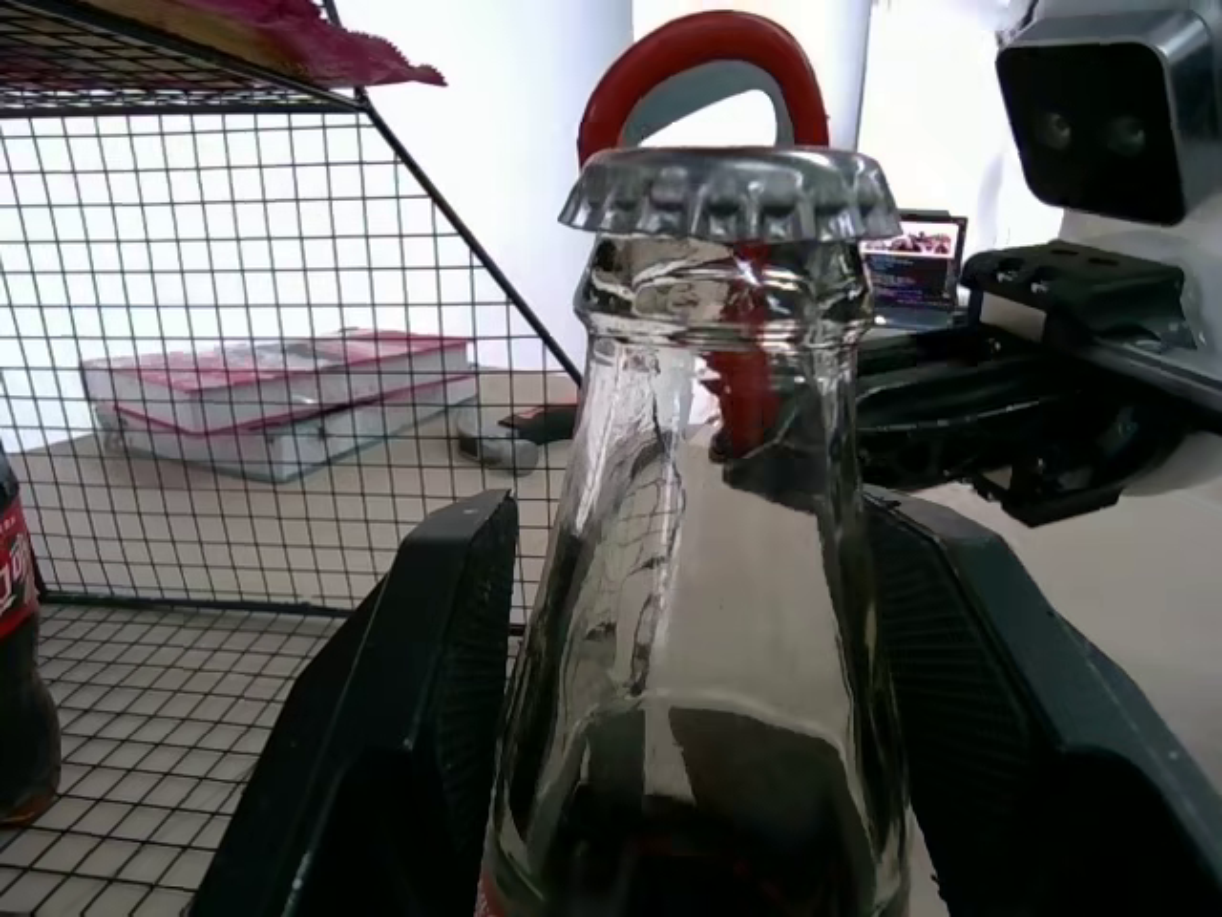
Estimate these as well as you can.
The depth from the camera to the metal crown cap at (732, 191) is 6.8 cm.
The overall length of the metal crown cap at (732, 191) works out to 3.2 cm.
